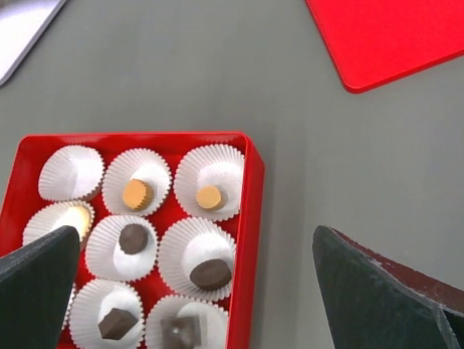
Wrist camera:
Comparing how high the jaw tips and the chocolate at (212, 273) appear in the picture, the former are higher.
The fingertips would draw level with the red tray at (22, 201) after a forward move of 16.8 cm.
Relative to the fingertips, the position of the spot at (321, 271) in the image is lower.
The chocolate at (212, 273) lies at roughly 34.8 cm from the camera.
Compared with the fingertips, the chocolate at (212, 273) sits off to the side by 1.1 cm right.
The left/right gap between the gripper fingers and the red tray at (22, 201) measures 18.8 cm left.
